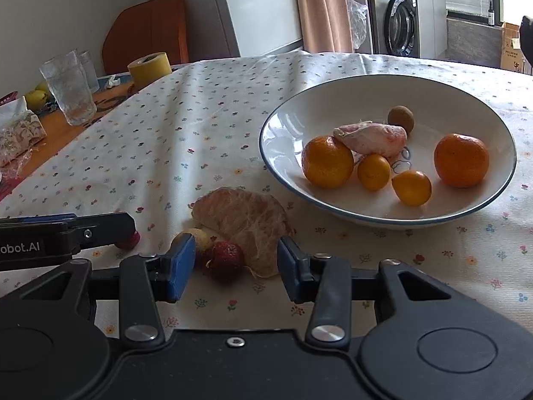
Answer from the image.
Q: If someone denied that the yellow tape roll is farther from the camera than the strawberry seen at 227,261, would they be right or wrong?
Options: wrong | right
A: wrong
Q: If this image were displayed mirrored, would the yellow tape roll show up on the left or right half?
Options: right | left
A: right
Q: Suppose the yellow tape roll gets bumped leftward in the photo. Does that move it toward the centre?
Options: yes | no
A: no
